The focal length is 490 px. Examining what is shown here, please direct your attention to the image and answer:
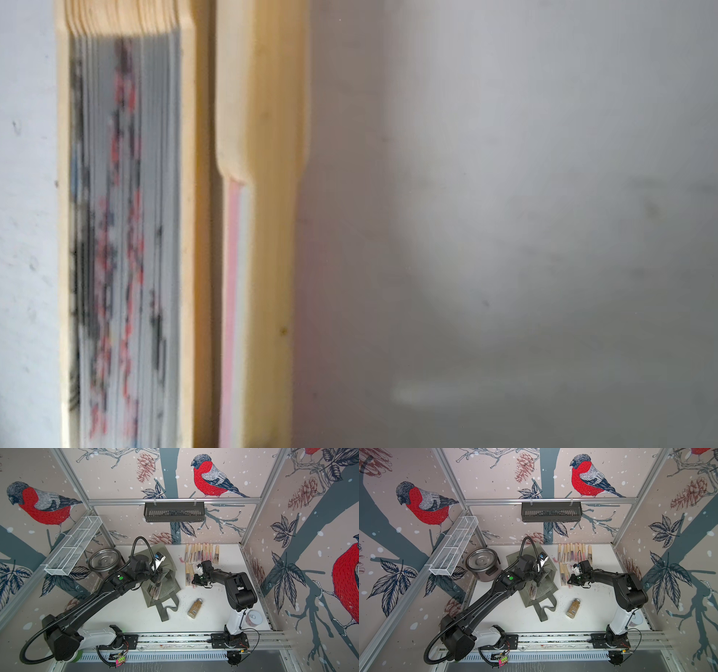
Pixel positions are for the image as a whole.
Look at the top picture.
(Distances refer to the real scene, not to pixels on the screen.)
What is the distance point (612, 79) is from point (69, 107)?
0.318 feet

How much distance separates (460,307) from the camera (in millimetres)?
81

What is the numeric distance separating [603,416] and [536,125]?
0.039 metres

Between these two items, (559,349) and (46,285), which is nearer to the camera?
(559,349)

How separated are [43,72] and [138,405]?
0.076 m

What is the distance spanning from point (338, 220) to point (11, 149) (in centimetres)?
8.9

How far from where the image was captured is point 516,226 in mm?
77

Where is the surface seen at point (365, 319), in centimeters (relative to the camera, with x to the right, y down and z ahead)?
(0.0, 1.5, 8.7)

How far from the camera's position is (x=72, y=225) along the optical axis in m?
0.100

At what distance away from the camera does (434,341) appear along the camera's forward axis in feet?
0.274

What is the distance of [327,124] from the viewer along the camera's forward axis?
3.29 inches

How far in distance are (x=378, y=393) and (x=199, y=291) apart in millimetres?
36

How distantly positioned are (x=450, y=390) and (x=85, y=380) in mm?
80

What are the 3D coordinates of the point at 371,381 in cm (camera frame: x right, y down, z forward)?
(0.1, 2.6, 8.8)

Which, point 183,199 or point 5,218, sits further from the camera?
point 5,218

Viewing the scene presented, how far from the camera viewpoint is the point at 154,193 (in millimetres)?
90

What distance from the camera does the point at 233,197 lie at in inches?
2.72

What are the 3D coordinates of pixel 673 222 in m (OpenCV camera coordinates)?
(0.038, 0.000, 0.072)

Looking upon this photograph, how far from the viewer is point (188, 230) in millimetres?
87

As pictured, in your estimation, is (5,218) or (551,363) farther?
(5,218)

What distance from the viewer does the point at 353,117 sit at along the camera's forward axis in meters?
0.082
